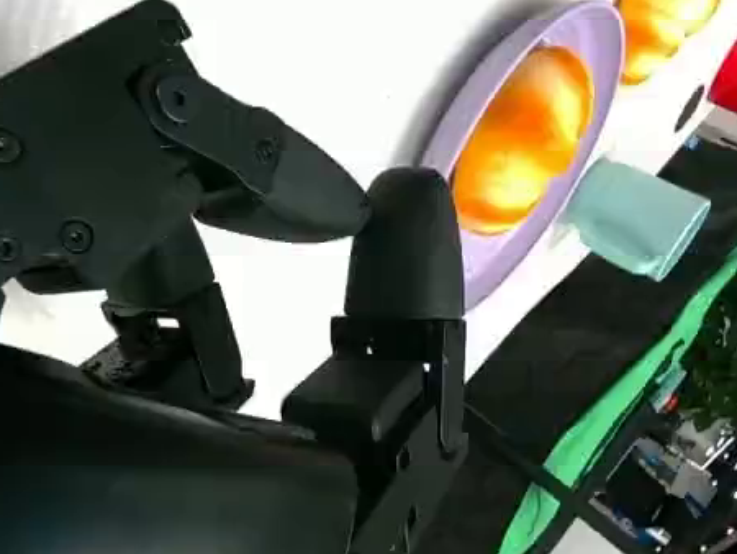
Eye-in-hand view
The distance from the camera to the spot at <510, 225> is 0.344m.
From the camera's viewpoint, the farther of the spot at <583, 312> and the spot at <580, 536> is the spot at <580, 536>.
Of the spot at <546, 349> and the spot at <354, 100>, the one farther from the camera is the spot at <546, 349>.
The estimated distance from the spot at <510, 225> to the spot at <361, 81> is 0.131m.
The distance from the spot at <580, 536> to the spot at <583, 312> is 0.922m.
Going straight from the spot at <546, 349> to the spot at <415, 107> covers 0.747m.
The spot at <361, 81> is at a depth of 0.250m.
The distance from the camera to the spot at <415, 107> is 0.288m.
